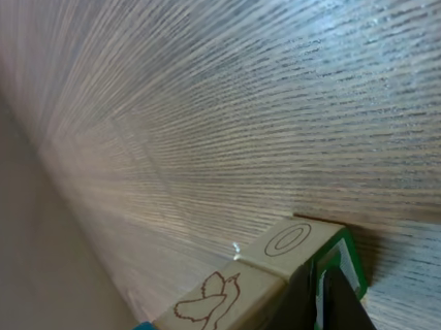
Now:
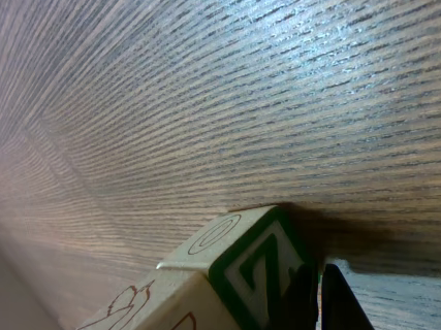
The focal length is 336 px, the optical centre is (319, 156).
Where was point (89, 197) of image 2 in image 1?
[159, 182]
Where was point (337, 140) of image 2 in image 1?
[378, 176]
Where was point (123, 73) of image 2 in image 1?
[206, 93]
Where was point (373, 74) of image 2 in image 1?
[411, 132]
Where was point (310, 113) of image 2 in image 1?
[358, 152]
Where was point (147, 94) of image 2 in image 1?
[223, 112]
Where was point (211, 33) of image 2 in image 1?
[284, 78]
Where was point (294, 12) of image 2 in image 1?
[354, 76]
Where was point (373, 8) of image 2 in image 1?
[416, 86]
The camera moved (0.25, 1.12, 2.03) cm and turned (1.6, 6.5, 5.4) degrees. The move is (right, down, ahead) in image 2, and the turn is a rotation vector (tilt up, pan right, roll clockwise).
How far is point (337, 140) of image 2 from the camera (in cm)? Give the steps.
Match in image 1: (378, 176)
Lens distortion: small
With the camera's turn undone = (378, 176) rotated by (-1.6, -6.5, -5.4) degrees = (341, 181)
Parallax in y = 181 - 140 = 41 px
Pixels from centre = 181 - 156 = 25 px
Depth = (focal length * move down - pixels from centre * move ahead) / parallax = (336 * 1.12 - 25 * 2.03) / 41 = (376.32 - 50.75) / 41 = 325.57 / 41 = 7.9 cm
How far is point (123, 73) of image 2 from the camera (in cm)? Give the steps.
Match in image 1: (206, 93)
Lens distortion: small
With the camera's turn undone = (206, 93) rotated by (-1.6, -6.5, -5.4) degrees = (157, 113)
Parallax in y = 113 - 73 = 40 px
Pixels from centre = 113 - 156 = -43 px
Depth = (focal length * move down - pixels from centre * move ahead) / parallax = (336 * 1.12 - (-43) * 2.03) / 40 = (376.32 - (-87.29)) / 40 = 463.61 / 40 = 11.6 cm
